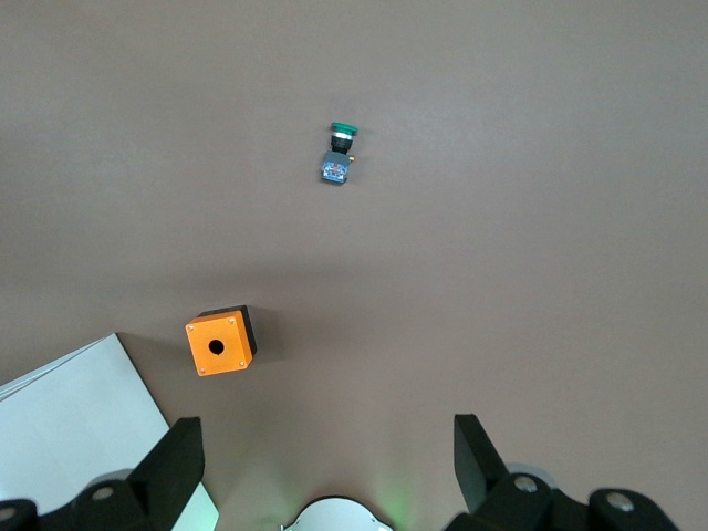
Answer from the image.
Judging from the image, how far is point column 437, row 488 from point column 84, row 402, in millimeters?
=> 546 millimeters
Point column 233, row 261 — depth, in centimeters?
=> 64 centimeters
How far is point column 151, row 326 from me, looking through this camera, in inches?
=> 26 inches
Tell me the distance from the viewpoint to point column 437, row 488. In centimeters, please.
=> 71 centimeters
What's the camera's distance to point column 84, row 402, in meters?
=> 0.54 meters
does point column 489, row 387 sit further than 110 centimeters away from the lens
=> no
